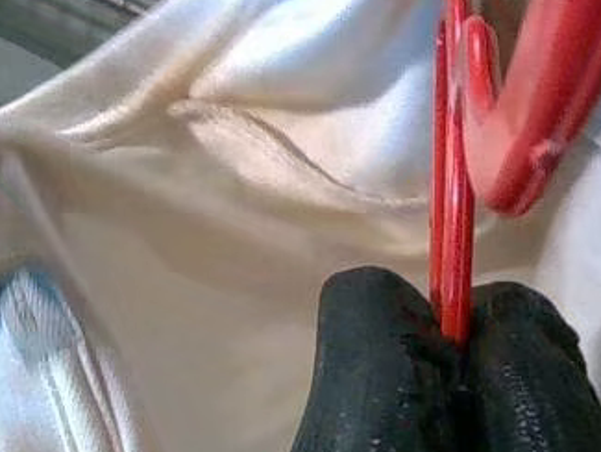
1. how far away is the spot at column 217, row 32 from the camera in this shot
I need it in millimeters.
Approximately 160mm.
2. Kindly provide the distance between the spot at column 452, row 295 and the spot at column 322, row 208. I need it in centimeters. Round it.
Approximately 9cm.
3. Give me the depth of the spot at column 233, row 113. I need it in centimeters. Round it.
Approximately 17cm.
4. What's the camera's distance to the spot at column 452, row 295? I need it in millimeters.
Approximately 86mm.
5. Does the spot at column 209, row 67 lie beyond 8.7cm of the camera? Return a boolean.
True
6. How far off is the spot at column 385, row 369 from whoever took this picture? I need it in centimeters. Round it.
Approximately 7cm.
